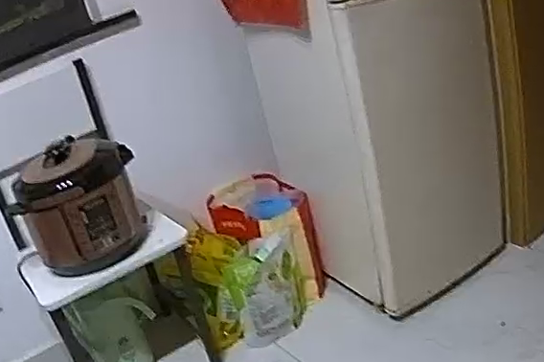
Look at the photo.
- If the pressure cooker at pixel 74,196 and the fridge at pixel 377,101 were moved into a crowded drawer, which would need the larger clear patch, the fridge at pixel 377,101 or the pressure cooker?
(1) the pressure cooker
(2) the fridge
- (2)
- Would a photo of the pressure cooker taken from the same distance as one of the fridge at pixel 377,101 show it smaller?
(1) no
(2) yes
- (2)
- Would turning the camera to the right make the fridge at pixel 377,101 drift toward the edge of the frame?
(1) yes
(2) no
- (2)
